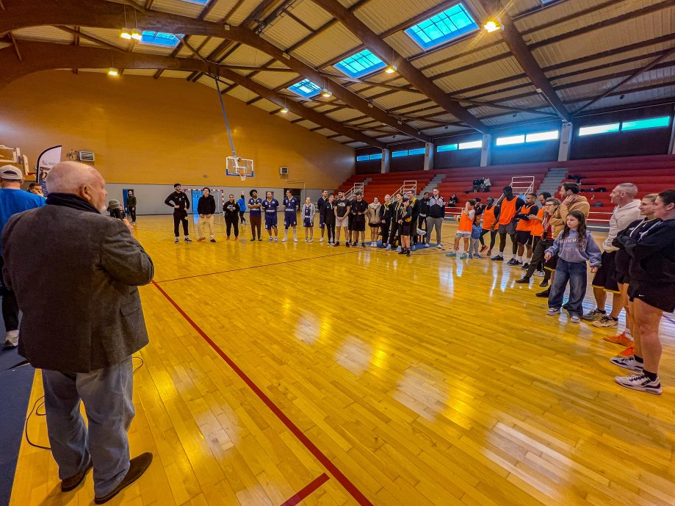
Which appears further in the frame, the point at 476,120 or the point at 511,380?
the point at 476,120

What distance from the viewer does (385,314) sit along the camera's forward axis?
370 cm

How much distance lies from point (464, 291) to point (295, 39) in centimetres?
1237

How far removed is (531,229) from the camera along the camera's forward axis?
5.56m

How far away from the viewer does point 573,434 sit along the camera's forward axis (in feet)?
6.30

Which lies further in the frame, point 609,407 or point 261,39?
point 261,39

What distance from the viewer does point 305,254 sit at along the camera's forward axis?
7491mm

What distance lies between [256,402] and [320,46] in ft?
45.4

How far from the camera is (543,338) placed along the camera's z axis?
318 centimetres

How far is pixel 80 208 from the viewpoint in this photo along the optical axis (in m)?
1.17

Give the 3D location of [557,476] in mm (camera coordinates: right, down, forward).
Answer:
(1167, 1186, 1632)

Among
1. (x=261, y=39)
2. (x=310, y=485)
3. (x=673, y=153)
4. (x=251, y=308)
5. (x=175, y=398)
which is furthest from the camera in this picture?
(x=673, y=153)

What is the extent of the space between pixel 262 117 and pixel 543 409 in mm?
23105

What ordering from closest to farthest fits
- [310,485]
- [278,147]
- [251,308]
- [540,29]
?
[310,485], [251,308], [540,29], [278,147]

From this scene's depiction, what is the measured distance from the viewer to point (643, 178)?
13.5 meters

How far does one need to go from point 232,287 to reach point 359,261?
3.06 meters

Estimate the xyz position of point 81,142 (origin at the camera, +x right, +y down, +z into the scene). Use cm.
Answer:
(-1351, -587, 1482)

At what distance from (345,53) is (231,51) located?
583cm

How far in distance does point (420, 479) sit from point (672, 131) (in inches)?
841

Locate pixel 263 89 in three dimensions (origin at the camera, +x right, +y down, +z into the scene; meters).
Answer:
(-4.51, -9.93, 17.23)

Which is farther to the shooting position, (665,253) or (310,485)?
(665,253)

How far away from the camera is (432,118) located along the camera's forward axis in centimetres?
1874

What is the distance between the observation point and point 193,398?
2163 millimetres
